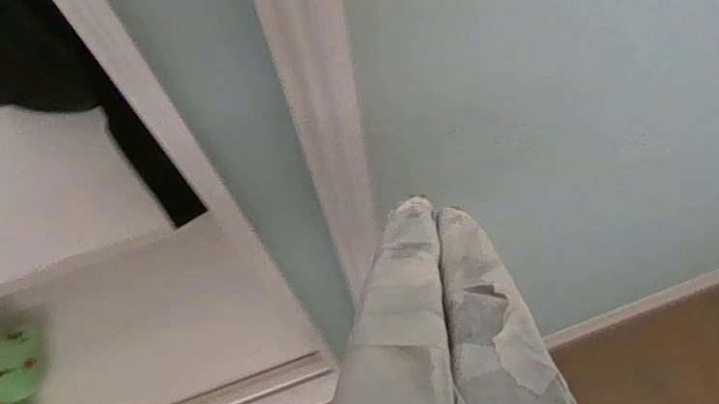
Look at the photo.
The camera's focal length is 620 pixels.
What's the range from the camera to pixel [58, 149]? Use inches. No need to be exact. 18
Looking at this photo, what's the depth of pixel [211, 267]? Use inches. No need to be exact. 37
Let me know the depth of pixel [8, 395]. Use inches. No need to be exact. 32
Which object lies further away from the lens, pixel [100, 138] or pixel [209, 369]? pixel [209, 369]
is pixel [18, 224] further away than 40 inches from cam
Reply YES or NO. NO
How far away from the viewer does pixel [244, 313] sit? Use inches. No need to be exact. 36
